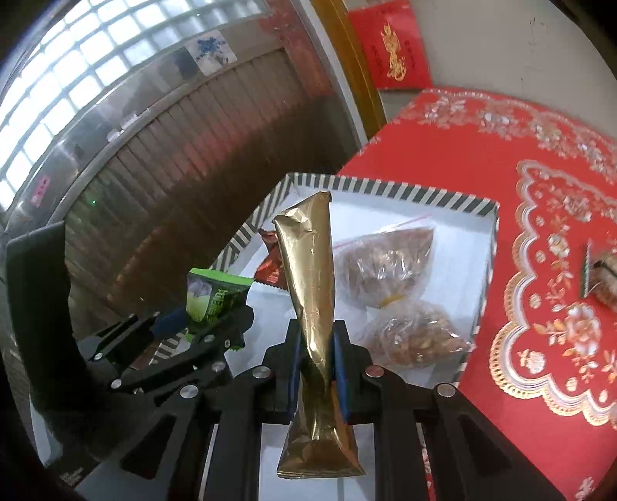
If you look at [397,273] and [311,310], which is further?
[397,273]

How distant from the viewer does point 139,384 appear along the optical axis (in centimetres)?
8.1

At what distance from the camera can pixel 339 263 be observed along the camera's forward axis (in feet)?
0.556

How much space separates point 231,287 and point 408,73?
63.0cm

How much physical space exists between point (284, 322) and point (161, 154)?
332mm

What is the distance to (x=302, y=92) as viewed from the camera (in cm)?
43.7

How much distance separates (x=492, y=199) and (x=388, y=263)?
15.3cm

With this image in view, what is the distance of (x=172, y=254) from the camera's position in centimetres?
36.9

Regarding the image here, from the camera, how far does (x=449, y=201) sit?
16.8cm

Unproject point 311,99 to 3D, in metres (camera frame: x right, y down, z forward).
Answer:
(-0.007, -0.394, 0.464)

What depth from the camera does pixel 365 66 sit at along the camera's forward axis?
1.516ft

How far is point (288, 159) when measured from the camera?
488 mm

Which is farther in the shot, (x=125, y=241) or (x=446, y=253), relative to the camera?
(x=125, y=241)

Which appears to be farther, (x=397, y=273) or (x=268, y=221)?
(x=268, y=221)

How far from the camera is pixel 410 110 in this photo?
35.0 centimetres

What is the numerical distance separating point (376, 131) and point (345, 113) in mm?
111

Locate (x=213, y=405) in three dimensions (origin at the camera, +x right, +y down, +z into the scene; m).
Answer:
(-0.033, 0.046, 0.063)
